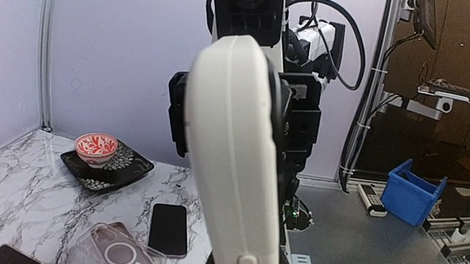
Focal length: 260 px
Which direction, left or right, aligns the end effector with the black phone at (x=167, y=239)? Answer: left
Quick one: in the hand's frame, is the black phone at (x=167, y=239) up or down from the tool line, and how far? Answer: down 31.2 cm
